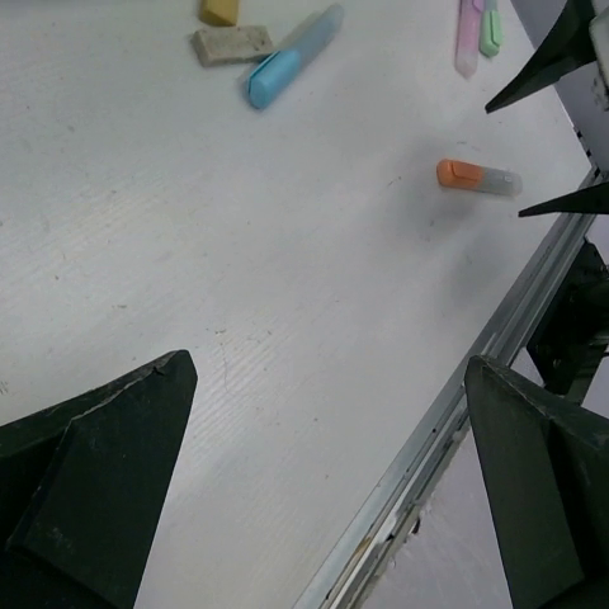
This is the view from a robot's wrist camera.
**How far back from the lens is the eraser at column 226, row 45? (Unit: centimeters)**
32.1 centimetres

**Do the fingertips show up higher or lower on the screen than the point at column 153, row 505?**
higher

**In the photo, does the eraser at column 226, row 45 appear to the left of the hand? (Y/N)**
Y

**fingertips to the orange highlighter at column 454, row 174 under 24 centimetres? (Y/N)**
N

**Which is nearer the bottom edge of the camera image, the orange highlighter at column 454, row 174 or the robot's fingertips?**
the robot's fingertips

